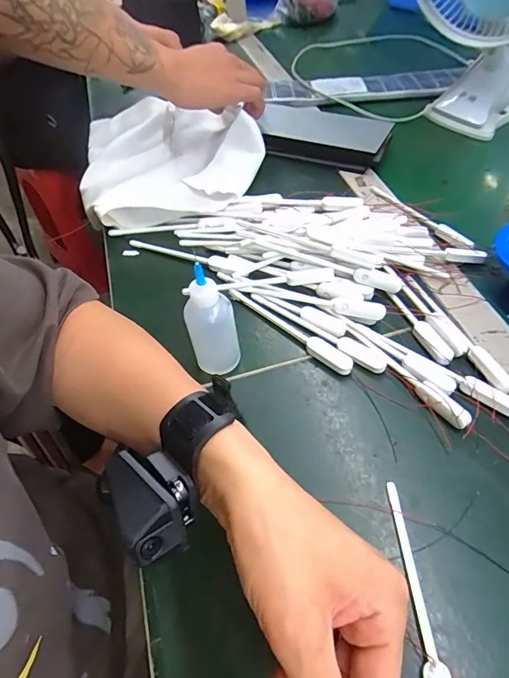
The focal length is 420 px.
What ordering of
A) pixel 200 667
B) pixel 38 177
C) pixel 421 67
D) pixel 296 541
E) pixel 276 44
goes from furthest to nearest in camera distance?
1. pixel 38 177
2. pixel 276 44
3. pixel 421 67
4. pixel 200 667
5. pixel 296 541

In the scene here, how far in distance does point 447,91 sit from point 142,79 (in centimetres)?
45.0

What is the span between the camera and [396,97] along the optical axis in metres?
0.648

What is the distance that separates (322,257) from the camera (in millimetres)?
398

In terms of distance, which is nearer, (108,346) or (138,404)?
(138,404)

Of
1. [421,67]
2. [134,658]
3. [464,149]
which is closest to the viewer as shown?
[134,658]

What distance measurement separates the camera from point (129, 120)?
0.619 meters

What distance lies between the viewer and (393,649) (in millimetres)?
169

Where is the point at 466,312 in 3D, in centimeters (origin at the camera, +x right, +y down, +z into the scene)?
(19.6, -2.4, 37.8)

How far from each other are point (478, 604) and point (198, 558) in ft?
0.570

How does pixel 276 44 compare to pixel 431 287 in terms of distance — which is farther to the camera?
pixel 276 44

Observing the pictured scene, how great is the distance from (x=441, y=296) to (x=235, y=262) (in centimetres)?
20.3

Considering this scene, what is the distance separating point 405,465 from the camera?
295mm

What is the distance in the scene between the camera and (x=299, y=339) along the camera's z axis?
0.371 meters

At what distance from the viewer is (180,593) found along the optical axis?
10.02 inches

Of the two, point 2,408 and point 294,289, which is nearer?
point 2,408

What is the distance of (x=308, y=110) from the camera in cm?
60.9

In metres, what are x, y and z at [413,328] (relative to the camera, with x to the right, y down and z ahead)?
(0.142, -0.009, 0.365)

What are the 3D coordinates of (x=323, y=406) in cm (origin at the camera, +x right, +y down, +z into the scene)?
(5.6, 5.4, 32.9)

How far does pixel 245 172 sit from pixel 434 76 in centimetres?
37.6

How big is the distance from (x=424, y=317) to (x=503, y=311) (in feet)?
0.285

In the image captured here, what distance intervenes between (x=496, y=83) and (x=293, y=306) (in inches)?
18.77

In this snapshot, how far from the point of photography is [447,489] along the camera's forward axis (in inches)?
11.07
